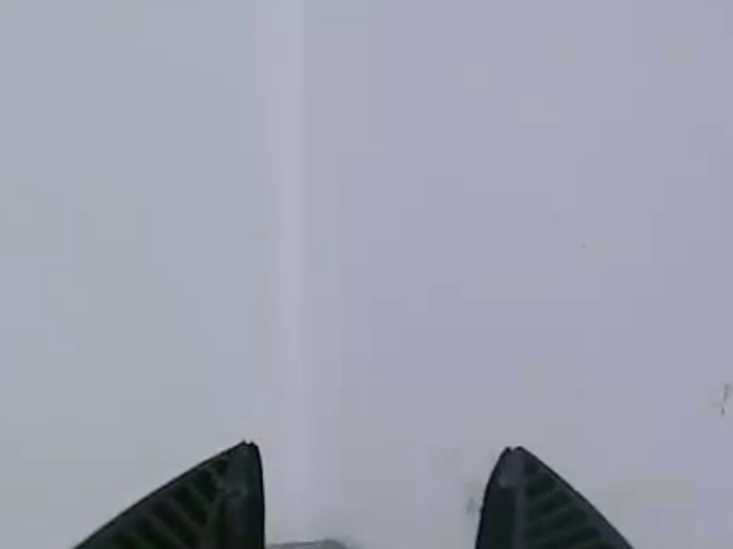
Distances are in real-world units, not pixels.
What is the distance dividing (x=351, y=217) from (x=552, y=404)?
0.575 feet

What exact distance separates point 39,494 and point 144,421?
0.075 m

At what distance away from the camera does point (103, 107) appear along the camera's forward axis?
47.7 cm

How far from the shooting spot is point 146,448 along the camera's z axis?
0.523m

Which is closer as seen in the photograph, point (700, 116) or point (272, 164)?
point (700, 116)

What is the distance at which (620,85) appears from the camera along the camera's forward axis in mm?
407

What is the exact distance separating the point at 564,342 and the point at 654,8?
169mm

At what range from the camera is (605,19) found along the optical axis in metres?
0.408

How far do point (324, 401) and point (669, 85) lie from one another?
31.0cm

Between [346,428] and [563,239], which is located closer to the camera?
[563,239]

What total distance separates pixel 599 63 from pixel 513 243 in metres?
0.102

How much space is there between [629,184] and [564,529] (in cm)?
33.2

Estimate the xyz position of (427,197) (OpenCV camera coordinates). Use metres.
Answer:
(0.036, -0.046, 0.496)

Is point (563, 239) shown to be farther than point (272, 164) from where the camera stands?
No

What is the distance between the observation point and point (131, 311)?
50.4cm

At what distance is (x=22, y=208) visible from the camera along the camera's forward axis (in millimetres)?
455

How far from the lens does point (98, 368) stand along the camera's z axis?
49.6 centimetres

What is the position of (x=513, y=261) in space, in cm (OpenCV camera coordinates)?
(8.1, -0.7, 46.1)

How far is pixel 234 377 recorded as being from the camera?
1.825 ft

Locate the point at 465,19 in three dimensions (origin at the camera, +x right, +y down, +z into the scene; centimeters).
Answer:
(5.4, -13.9, 46.1)

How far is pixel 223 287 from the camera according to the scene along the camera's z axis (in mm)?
542
